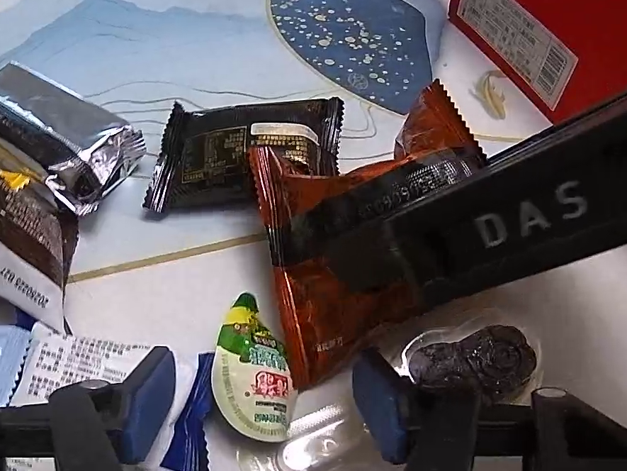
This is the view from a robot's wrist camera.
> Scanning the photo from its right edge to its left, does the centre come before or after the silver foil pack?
Before
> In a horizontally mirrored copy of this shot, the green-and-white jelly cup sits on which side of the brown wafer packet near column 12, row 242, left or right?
Left
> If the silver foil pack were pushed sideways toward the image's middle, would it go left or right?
Right
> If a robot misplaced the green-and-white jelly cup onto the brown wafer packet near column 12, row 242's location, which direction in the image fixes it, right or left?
Right
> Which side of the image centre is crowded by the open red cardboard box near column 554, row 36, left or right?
Right
